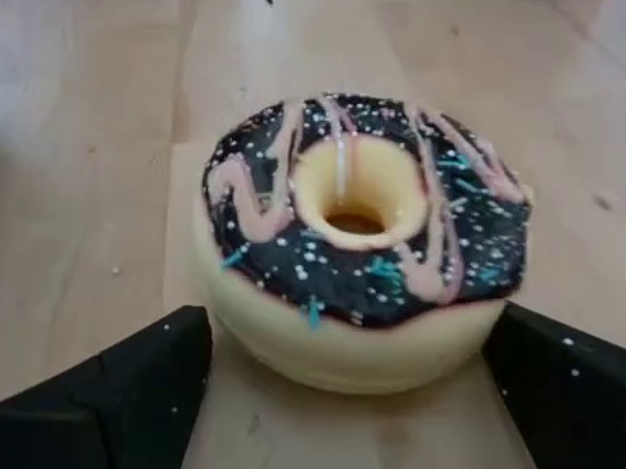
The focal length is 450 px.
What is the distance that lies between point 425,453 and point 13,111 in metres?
0.16

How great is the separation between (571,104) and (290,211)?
0.12 meters

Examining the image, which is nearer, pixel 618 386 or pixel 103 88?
pixel 618 386

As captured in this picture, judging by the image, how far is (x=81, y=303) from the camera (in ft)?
0.34

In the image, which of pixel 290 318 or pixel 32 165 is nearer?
pixel 290 318

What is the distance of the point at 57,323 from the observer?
0.10m

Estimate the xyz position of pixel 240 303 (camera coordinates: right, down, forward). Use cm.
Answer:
(-1.2, 1.2, 7.7)

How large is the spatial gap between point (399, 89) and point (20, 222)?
0.12m

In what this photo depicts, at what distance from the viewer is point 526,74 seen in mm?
163

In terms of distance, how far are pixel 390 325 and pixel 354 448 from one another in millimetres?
28

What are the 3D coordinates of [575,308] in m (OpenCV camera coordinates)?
(0.060, 0.017, 0.102)

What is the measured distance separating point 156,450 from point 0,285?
0.06 metres

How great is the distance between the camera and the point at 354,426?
86 mm

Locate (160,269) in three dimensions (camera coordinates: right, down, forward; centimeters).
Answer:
(-3.7, 0.9, 10.9)

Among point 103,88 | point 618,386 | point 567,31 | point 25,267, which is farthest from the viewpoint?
point 567,31

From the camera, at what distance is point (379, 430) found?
86 millimetres

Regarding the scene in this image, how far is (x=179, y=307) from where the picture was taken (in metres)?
0.10

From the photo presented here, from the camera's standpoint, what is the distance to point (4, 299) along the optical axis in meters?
0.10

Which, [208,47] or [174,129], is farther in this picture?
[208,47]

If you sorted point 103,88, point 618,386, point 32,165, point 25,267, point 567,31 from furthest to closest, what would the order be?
point 567,31
point 103,88
point 32,165
point 25,267
point 618,386

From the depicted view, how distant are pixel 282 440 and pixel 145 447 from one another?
0.03 meters

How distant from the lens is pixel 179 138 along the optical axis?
0.14 meters

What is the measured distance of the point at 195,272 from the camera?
0.355 ft
